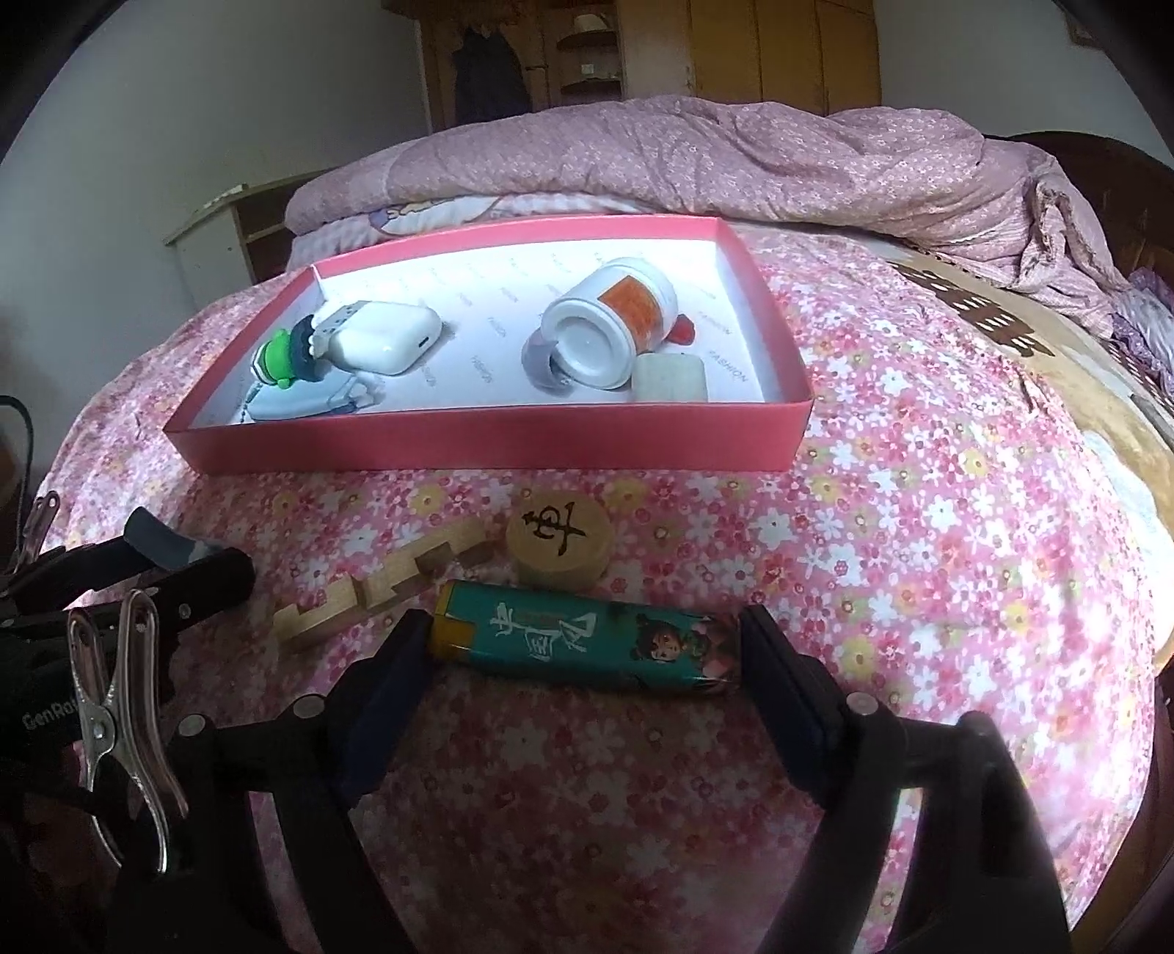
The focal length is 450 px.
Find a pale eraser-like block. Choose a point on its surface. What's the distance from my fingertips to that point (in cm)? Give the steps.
Where the fingertips would meet: pixel (590, 618), depth: about 12.9 cm
Pale eraser-like block: pixel (672, 378), depth: about 14.2 cm
Ahead = object depth - fingertip depth = 14.2 - 12.9 = 1.3 cm
Right of the fingertips: about 2.7 cm
Down from the fingertips: about -7.4 cm
Straight-line distance = sqrt(ahead^2 + right^2 + down^2) = sqrt(1.3^2 + 2.7^2 + (-7.4)^2) = 8.0 cm
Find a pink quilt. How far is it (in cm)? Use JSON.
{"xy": [698, 153], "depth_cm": 54.4}
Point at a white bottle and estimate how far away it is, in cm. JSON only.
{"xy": [608, 330], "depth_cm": 15.1}
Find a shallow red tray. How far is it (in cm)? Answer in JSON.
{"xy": [483, 448], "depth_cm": 14.6}
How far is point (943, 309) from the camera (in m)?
0.247
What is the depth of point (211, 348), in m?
0.263
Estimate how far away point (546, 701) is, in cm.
10.9
